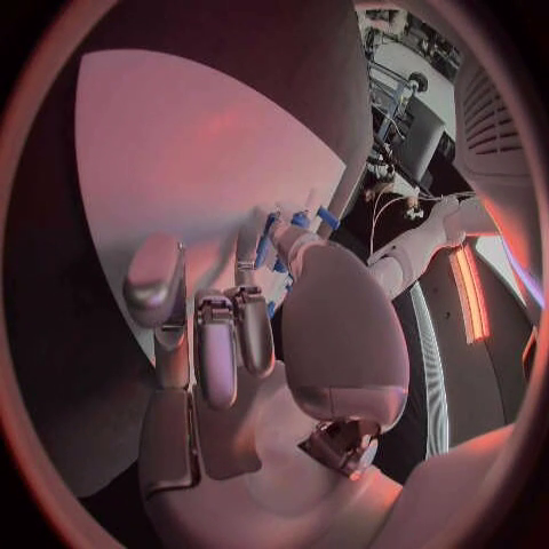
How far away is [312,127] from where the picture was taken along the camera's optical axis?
12.3 centimetres

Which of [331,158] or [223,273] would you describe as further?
[331,158]

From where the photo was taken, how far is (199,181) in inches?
2.83

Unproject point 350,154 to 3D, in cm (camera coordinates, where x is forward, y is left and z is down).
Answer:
(27.9, -17.9, -21.3)

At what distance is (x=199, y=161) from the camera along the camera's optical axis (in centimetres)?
6.6

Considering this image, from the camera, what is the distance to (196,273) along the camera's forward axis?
0.107 meters

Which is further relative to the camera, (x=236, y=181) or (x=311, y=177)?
(x=311, y=177)

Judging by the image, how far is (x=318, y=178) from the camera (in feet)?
0.654

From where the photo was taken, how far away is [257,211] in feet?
0.424

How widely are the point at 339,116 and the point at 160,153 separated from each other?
0.686ft

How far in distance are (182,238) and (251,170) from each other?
0.058 metres

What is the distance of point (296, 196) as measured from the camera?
173 mm

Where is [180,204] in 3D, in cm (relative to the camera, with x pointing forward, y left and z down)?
(6.9, 4.7, -2.9)

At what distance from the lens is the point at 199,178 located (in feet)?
0.233

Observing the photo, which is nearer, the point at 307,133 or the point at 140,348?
the point at 140,348

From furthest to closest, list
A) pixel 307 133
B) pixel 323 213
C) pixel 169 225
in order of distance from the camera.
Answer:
pixel 323 213 → pixel 307 133 → pixel 169 225

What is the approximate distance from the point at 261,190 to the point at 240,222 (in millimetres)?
27

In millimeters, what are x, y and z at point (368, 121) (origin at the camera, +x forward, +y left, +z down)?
(264, -244, -302)

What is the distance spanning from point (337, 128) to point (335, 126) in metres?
0.012

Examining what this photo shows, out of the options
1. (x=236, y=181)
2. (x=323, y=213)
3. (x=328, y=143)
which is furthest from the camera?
(x=323, y=213)

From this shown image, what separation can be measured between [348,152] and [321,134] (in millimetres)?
172

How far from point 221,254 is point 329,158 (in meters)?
0.193

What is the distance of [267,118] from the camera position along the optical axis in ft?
0.265
